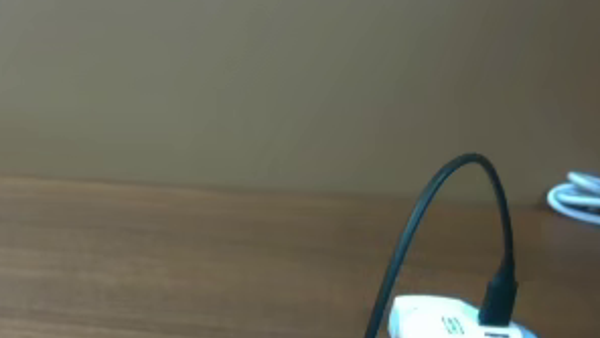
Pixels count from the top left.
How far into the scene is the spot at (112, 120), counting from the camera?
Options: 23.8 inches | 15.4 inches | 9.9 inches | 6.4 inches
23.8 inches
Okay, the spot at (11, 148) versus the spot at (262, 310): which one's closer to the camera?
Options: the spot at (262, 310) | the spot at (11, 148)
the spot at (262, 310)
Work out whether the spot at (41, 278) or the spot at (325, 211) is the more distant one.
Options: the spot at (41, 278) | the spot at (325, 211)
the spot at (325, 211)
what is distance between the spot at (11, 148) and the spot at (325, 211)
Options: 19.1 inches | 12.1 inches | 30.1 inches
12.1 inches
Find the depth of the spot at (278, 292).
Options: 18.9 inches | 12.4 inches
18.9 inches
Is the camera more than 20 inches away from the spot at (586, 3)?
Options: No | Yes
Yes
